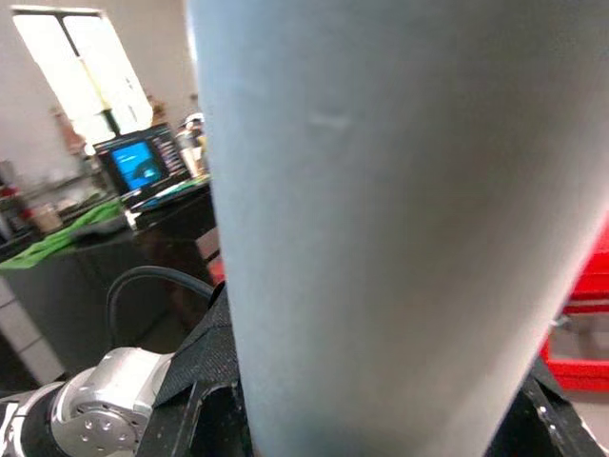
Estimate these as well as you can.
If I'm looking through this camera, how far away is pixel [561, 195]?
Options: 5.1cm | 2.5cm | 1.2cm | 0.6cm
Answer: 5.1cm
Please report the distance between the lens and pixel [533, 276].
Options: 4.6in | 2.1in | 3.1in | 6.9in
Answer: 2.1in
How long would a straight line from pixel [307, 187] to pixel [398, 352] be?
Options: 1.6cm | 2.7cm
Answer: 2.7cm
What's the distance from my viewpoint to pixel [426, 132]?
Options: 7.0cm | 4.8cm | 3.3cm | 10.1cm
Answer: 4.8cm
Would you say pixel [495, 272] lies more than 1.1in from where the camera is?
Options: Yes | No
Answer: Yes
